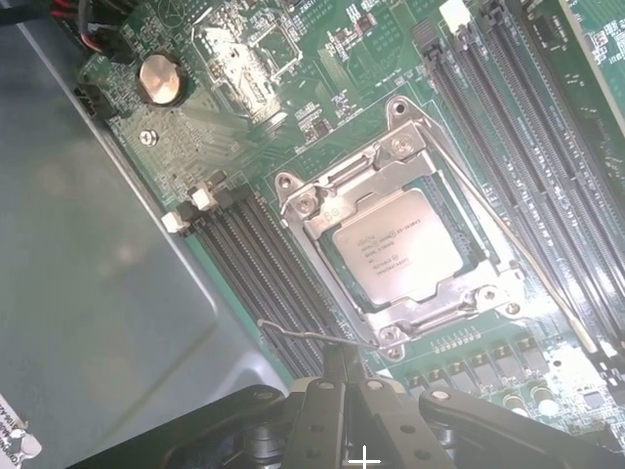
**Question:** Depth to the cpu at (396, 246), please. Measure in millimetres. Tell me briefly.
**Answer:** Roughly 157 mm.

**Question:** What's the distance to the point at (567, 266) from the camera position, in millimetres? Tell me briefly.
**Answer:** 147 mm or so.

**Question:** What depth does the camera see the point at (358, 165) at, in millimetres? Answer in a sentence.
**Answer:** It's roughly 152 mm from the lens.

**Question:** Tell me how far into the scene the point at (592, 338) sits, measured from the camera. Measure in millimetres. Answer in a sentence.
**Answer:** Its depth is about 153 mm.

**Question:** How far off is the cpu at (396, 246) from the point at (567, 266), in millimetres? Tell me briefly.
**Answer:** approx 66 mm

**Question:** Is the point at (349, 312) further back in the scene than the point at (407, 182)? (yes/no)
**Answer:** Yes.

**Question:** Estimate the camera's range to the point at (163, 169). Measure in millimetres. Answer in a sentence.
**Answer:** The point at (163, 169) sits about 185 mm away.

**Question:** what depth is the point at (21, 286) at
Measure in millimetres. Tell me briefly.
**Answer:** Around 122 mm.

